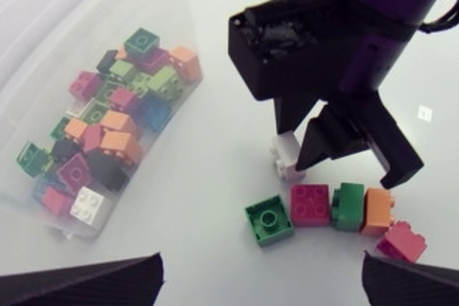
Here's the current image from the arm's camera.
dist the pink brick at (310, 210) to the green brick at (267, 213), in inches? 1.4 in
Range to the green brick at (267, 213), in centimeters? 25.9 cm
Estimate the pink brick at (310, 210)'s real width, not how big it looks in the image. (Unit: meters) 0.031 m
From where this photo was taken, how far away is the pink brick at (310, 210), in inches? 10.1 in
